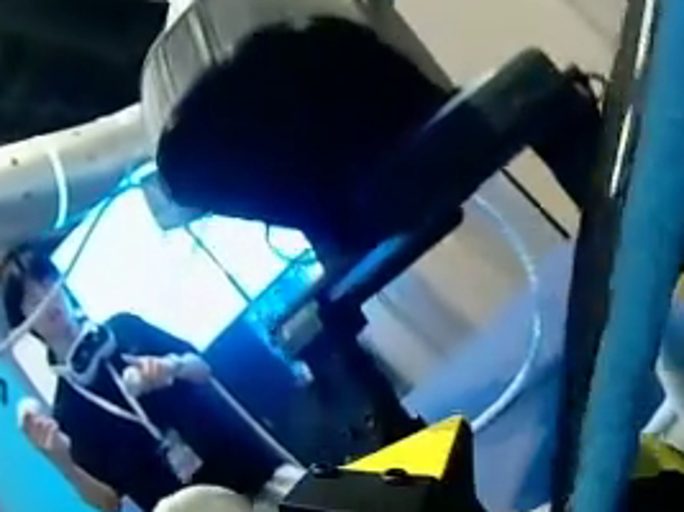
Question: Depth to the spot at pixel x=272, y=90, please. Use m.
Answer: approx. 0.120 m

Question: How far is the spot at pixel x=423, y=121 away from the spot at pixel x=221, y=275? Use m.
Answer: approx. 1.760 m

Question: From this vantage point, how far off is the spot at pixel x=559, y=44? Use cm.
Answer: approx. 169.8 cm

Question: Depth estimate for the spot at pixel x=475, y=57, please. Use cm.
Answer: approx. 170.6 cm

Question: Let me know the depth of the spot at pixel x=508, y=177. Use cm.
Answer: approx. 169.1 cm

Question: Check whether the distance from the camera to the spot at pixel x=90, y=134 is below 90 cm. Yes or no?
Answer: yes

